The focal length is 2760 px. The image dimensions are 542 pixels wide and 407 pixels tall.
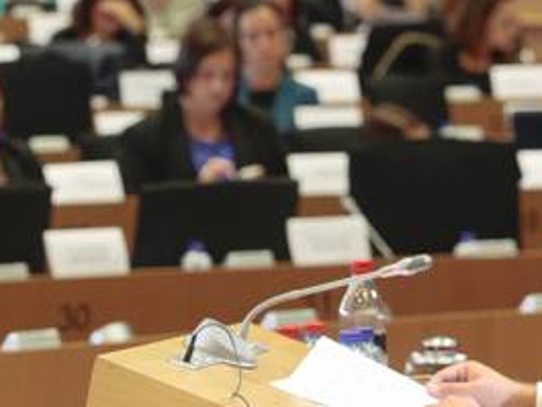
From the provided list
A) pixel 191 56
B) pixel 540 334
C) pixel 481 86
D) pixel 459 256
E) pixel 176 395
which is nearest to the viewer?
pixel 176 395

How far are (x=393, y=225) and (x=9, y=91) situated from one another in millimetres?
2407

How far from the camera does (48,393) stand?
5.16 m

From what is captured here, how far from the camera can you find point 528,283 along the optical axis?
677 cm

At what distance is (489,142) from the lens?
8.03 metres

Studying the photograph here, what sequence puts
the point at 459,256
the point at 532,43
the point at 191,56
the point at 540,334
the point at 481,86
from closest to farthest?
the point at 540,334 < the point at 459,256 < the point at 191,56 < the point at 481,86 < the point at 532,43

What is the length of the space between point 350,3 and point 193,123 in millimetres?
5887

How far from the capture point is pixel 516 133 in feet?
32.8

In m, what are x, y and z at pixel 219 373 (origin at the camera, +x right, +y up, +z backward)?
(-0.07, -0.22, -3.53)

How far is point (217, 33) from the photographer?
8204mm

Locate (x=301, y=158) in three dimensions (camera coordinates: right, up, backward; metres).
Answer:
(0.10, 0.14, -8.63)

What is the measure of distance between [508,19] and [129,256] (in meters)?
4.80

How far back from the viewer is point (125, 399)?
3.39 meters

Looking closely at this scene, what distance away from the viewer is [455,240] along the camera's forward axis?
7961mm

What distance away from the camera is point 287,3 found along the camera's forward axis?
12007 millimetres

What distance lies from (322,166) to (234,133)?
15.6 inches

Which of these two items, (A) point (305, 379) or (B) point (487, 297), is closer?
(A) point (305, 379)

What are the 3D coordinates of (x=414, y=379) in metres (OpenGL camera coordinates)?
(0.21, -0.25, -4.00)

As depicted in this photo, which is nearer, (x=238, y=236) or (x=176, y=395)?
(x=176, y=395)

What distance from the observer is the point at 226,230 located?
7.09 meters

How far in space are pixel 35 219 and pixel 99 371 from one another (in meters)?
3.68

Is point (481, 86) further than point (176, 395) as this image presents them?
Yes

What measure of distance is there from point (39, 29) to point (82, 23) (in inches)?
50.9
